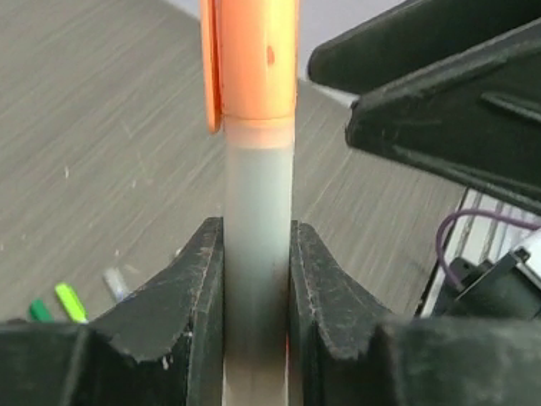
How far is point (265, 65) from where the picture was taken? About 100 mm
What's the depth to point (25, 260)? About 533 mm
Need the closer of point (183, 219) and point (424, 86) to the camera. Point (424, 86)
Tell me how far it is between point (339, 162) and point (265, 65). About 620 mm
